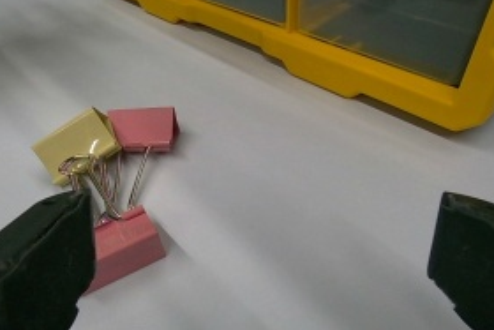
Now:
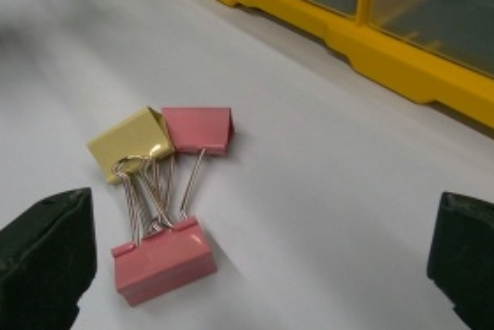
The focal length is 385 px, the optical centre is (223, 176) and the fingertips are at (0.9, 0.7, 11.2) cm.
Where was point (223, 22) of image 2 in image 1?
[166, 36]
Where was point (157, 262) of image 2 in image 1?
[106, 251]
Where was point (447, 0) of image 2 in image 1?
[367, 10]
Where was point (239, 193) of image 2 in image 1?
[186, 186]
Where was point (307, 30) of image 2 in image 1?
[245, 39]
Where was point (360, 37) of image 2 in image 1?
[292, 42]
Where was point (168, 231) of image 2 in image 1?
[115, 222]
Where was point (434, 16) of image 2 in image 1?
[357, 23]
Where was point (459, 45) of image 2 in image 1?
[379, 45]
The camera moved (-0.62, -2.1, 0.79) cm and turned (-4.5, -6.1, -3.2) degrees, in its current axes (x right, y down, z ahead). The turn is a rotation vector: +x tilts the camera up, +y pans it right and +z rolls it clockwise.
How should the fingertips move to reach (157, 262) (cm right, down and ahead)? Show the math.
Same point in image 1: (106, 251)
Lens distortion: small
Corrected for the turn = (106, 251) rotated by (4.5, 6.1, 3.2) degrees = (148, 213)
Disparity in y = 213 - 262 = -49 px
Pixels from centre = 213 - 176 = 37 px
Depth = (focal length · move down - pixels from centre · move ahead) / disparity = (385 · (-2.1) - 37 · 0.79) / (-49) = (-808.5 - 29.23) / (-49) = -837.73 / (-49) = 17.1 cm
Right of the camera = (x - centre x) · depth / focal length = (157 - 223) · 17.1 / 385 = -2.9 cm
Down from the camera = (y - centre y) · depth / focal length = (262 - 176) · 17.1 / 385 = 3.8 cm
Offset = (right, down, depth) - fingertips = (-2.9, 3.8, 17.1) - (0.9, 0.7, 11.2) = (-3.8, 3.1, 5.9) cm
Between the fingers? no
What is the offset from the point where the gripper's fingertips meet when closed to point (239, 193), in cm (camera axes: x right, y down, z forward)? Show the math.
Same point in image 1: (186, 186)
Lens distortion: small
Corrected for the turn = (186, 186) rotated by (4.5, 6.1, 3.2) degrees = (227, 155)
Disparity in y = 155 - 193 = -38 px
Pixels from centre = 155 - 176 = -21 px
Depth = (focal length · move down - pixels from centre · move ahead) / disparity = (385 · (-2.1) - (-21) · 0.79) / (-38) = (-808.5 - (-16.59)) / (-38) = -791.91 / (-38) = 20.8 cm
Right of the camera = (x - centre x) · depth / focal length = (239 - 223) · 20.8 / 385 = 0.9 cm
Down from the camera = (y - centre y) · depth / focal length = (193 - 176) · 20.8 / 385 = 0.9 cm
Offset = (right, down, depth) - fingertips = (0.9, 0.9, 20.8) - (0.9, 0.7, 11.2) = (0.0, 0.2, 9.6) cm
Between the fingers? no
